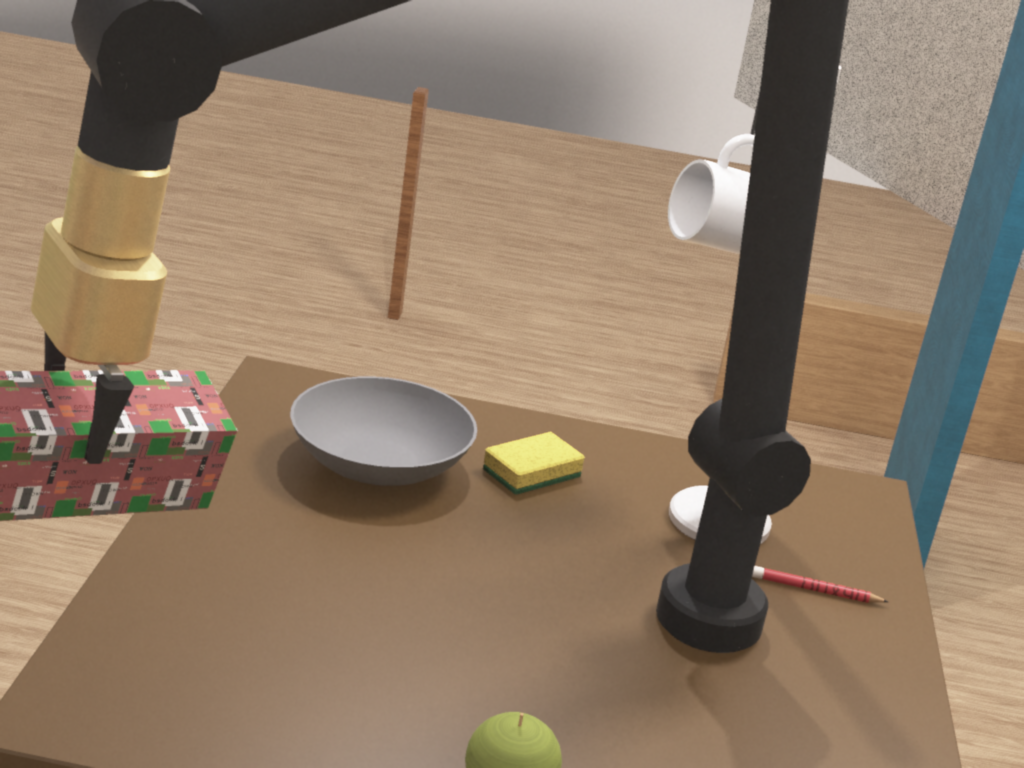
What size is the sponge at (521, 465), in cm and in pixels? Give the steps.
Actual size ~ 9.3 cm
Edges: (489, 474), (578, 452)
Apparent size = sqrt((578 - 489)**2 + (474 - 452)**2) = 92 px
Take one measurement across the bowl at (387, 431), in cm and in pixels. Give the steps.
Actual size ~ 17.7 cm
Edges: (295, 431), (476, 431)
Apparent size = 476 - 295 = 181 px
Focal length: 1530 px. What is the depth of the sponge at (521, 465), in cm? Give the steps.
Distance from the camera = focal length * actual size / apparent size = 1530 * 9.3 / 92 = 154.7 cm
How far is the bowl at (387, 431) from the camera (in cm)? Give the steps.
Distance from the camera = focal length * actual size / apparent size = 1530 * 17.7 / 181 = 149.6 cm
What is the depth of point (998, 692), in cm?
294.4
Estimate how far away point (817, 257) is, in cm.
497.0
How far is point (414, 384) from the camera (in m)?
1.571
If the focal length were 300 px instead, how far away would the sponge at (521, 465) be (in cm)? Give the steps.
Distance from the camera = focal length * actual size / apparent size = 300 * 9.3 / 92 = 30.3 cm
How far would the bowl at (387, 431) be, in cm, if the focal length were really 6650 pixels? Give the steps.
Distance from the camera = focal length * actual size / apparent size = 6650 * 17.7 / 181 = 650.3 cm
